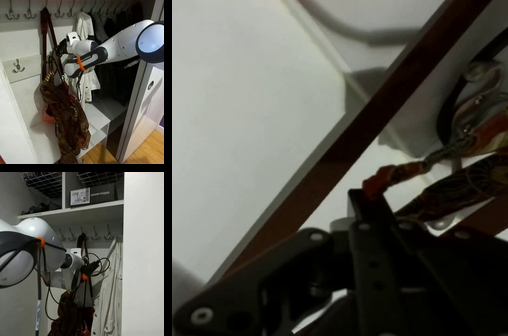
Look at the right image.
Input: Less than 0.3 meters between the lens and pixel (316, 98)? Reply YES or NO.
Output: YES.
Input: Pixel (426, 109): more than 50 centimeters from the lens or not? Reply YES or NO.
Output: NO.
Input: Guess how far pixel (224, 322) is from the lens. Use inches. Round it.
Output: Approximately 3 inches.
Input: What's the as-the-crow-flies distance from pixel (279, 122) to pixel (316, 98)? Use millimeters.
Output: Around 27 millimeters, point to point.
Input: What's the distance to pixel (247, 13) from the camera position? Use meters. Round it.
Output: The camera is 0.18 meters from pixel (247, 13).
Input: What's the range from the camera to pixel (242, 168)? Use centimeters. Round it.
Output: Around 21 centimeters.
